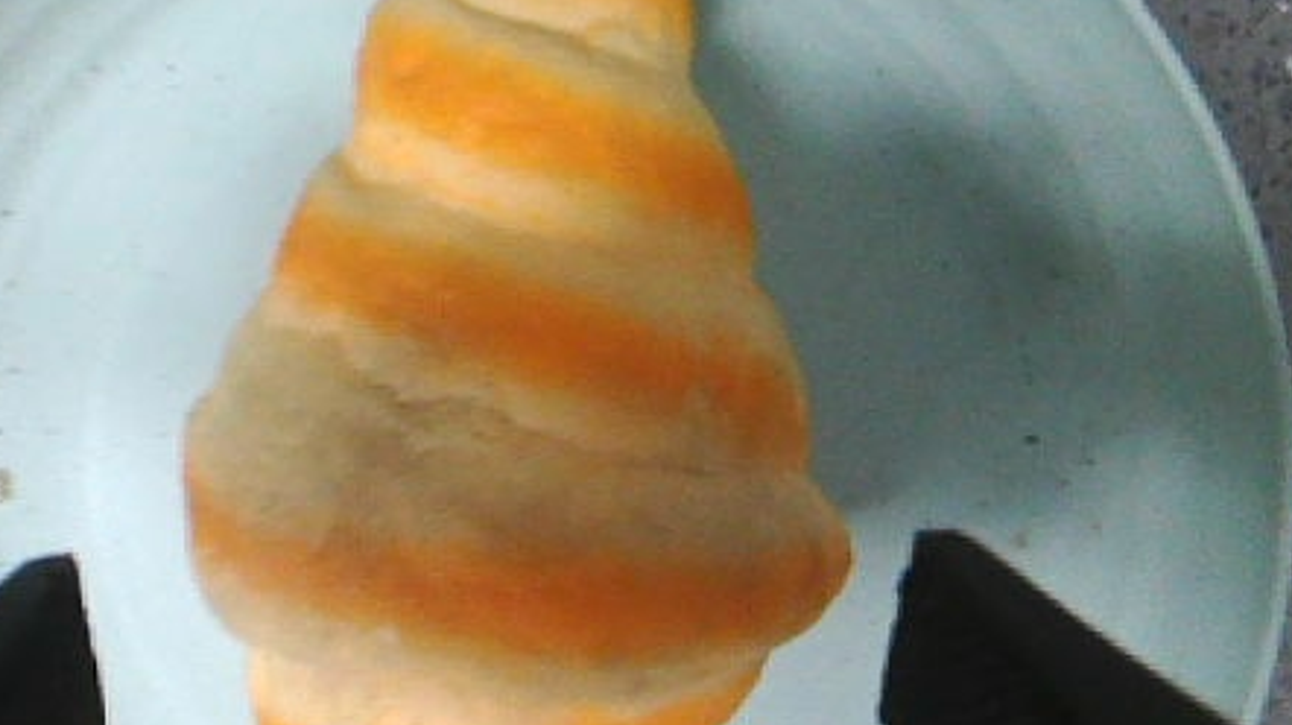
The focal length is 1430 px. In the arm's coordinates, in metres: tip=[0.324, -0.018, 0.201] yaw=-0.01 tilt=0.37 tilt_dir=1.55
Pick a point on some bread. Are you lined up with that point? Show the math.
Bread: pixel (510, 521)
Going straight down, the gripper lands at: (508, 554)
Gap right in the image: about 0.000 m
Gap up in the image: about 0.004 m
Image right, in the arm's axes = (cos(yaw), sin(yaw)) = (cos(-0.01), sin(-0.01)) = (1.000, -0.010)
Image up, in the arm's axes = (-sin(yaw), cos(yaw)) = (0.010, 1.000)
Move = gap right * image right + gap up * image up = 0.000 * (1.000, -0.010) + 0.004 * (0.010, 1.000) = (0.000, 0.004) m
Target = tip + move = (0.324, -0.018) + (0.000, 0.004) = (0.324, -0.014) m
Distance to move = sqrt(0.000^2 + 0.004^2) = 0.004 m
Lined up (within 0.02 m)? 0.004 < 0.02, so yes
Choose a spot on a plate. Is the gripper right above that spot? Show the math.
Plate: pixel (36, 171)
Going straight down, the gripper lands at: (508, 554)
Gap right in the image: about -0.064 m
Gap up in the image: about 0.048 m
Image right, in the arm's axes = (cos(yaw), sin(yaw)) = (cos(-0.01), sin(-0.01)) = (1.000, -0.010)
Image up, in the arm's axes = (-sin(yaw), cos(yaw)) = (0.010, 1.000)
Move = gap right * image right + gap up * image up = -0.064 * (1.000, -0.010) + 0.048 * (0.010, 1.000) = (-0.064, 0.049) m
Target = tip + move = (0.324, -0.018) + (-0.064, 0.049) = (0.260, 0.031) m
Distance to move = sqrt((-0.064)^2 + 0.049^2) = 0.081 m
Lined up (within 0.02 m)? 0.081 >= 0.02, so no
